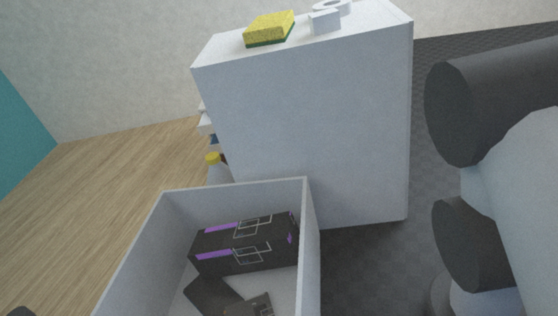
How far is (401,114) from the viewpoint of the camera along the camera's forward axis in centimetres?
51.0

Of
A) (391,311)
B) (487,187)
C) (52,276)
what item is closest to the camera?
(487,187)

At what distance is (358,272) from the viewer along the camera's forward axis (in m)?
0.585

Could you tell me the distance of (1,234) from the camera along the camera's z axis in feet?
7.039

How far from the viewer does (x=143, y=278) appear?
0.544 m

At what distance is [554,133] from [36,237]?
8.502 feet

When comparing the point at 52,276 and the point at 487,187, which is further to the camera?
the point at 52,276

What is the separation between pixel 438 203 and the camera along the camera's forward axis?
388mm

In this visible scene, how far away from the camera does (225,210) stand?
0.646m

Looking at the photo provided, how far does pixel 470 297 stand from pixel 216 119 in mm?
450

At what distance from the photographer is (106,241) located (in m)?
1.860

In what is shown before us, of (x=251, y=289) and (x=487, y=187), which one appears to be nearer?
(x=487, y=187)

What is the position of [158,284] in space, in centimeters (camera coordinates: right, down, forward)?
(-22.5, 23.5, 58.1)

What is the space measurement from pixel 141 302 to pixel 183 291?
0.338ft

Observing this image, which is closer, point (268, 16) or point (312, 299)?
point (312, 299)

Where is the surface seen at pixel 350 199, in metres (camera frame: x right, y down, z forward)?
(0.144, 0.083, 0.626)

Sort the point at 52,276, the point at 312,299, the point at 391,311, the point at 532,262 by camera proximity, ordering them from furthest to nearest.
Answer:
1. the point at 52,276
2. the point at 391,311
3. the point at 312,299
4. the point at 532,262

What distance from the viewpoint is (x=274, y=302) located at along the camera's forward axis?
0.571m

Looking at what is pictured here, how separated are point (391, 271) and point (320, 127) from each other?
297mm

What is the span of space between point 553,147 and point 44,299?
6.910 feet

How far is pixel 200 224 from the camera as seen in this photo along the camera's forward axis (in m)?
0.682

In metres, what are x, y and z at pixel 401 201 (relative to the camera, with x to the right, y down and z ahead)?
(0.247, 0.088, 0.626)

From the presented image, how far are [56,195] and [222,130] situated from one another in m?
2.482
